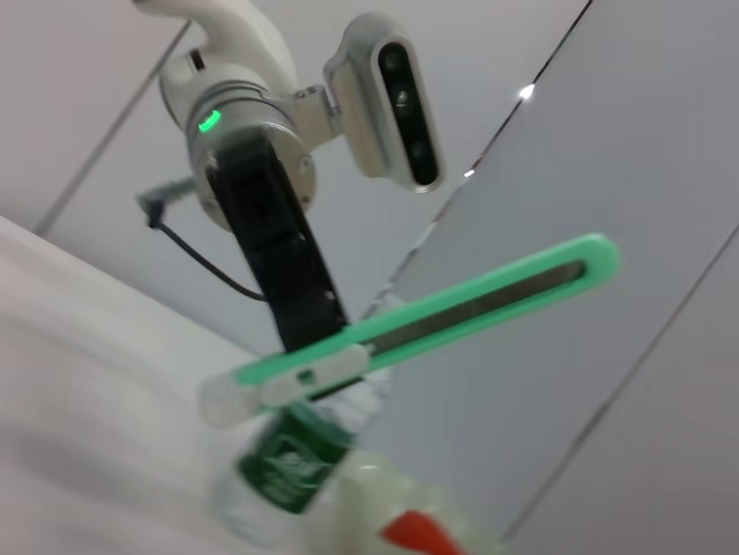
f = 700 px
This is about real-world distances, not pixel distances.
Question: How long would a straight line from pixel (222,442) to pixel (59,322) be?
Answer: They're about 16 cm apart.

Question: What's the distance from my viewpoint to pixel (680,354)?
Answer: 61 cm, roughly.

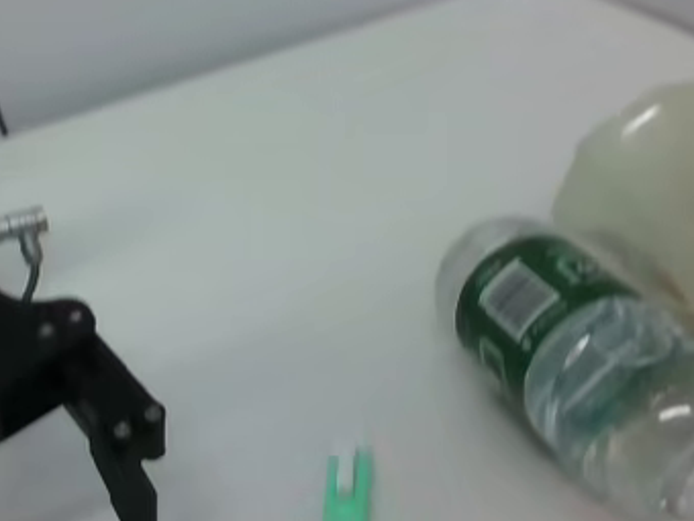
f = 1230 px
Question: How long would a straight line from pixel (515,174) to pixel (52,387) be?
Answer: They're about 35 cm apart.

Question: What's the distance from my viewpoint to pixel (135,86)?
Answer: 87 cm, roughly.

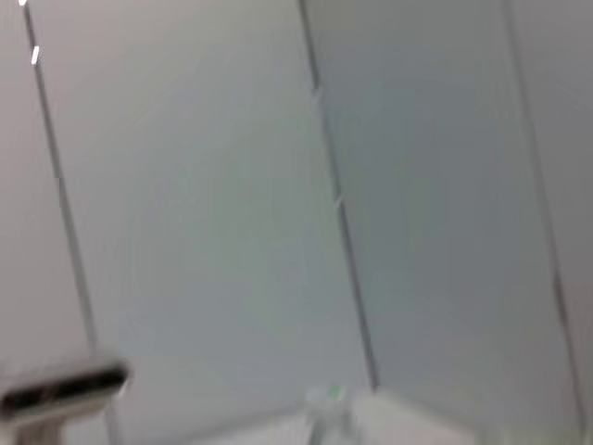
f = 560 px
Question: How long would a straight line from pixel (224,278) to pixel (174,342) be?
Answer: They're about 12 cm apart.

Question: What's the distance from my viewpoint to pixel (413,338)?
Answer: 78 cm, roughly.

